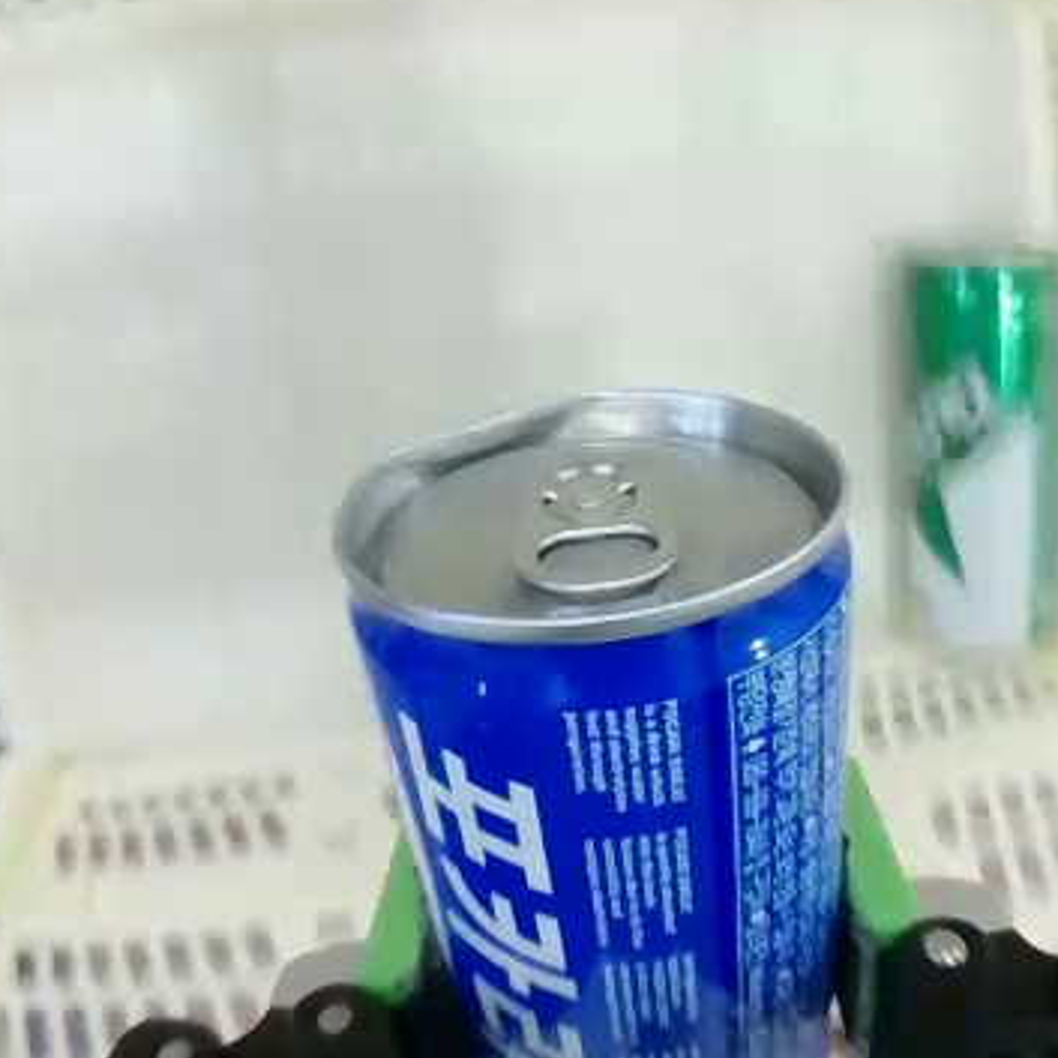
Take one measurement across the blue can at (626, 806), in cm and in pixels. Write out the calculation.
Actual span ≈ 4.3 cm
Opposite edges: (418, 857), (844, 753)
Span in the image = √((844 − 418)² + (857 − 753)²) = 439 px
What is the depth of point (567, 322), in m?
0.34
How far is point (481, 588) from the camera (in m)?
0.09
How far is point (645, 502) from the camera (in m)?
0.10
